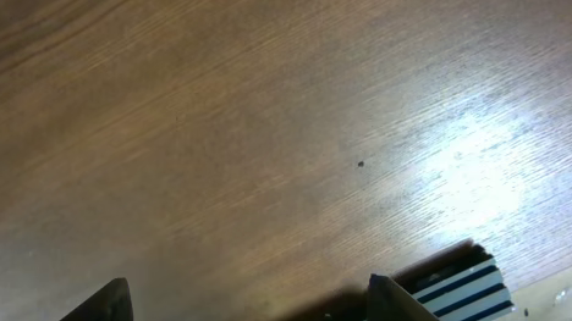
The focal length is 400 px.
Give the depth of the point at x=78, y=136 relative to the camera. 0.307 m.
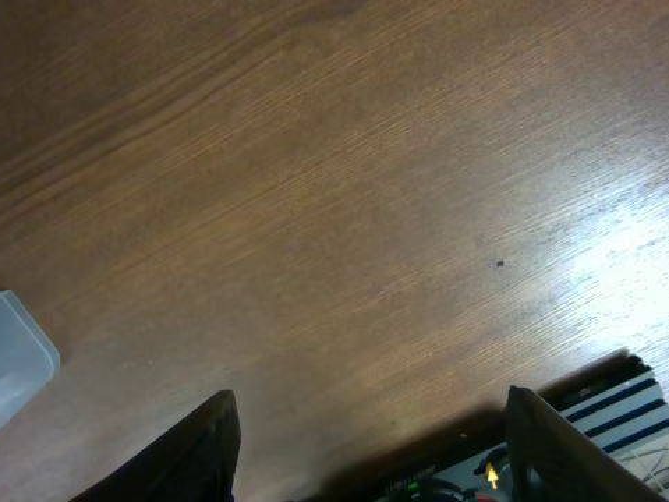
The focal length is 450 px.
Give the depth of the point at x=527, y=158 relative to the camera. 0.306 m.
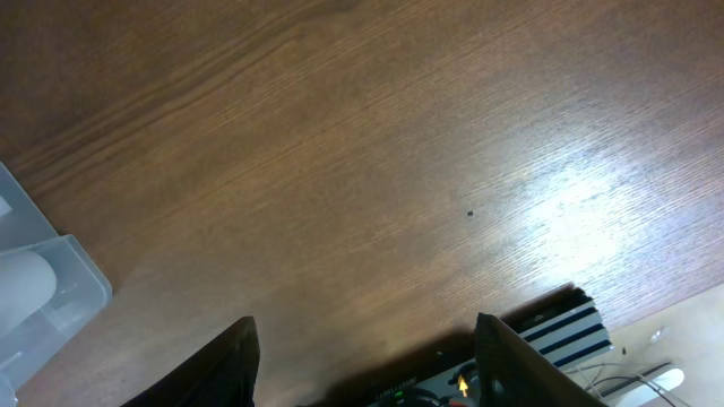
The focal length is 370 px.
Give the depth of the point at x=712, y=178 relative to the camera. 0.324 m.
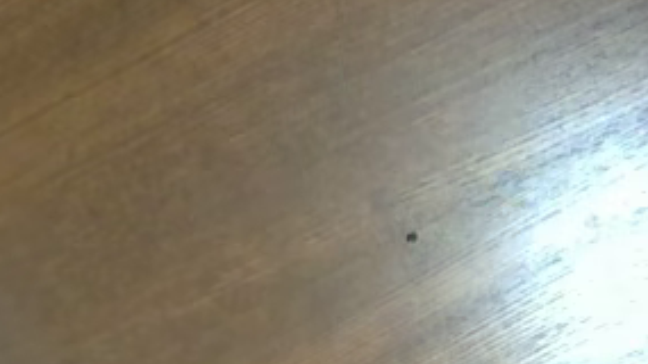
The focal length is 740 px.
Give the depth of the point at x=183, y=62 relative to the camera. 0.310 m.
